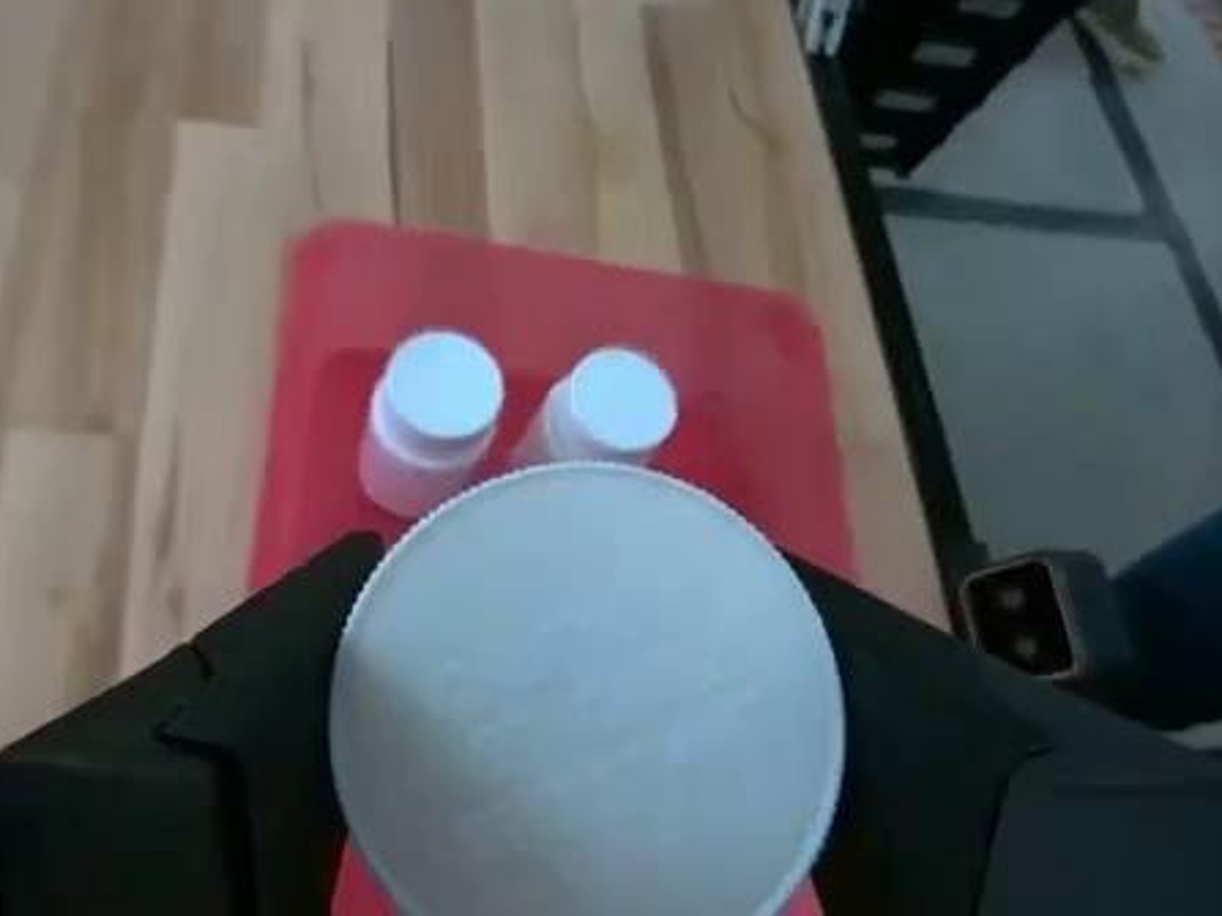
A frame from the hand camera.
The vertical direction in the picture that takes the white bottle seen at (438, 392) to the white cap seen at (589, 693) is down.
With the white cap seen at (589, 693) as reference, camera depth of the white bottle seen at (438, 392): farther.
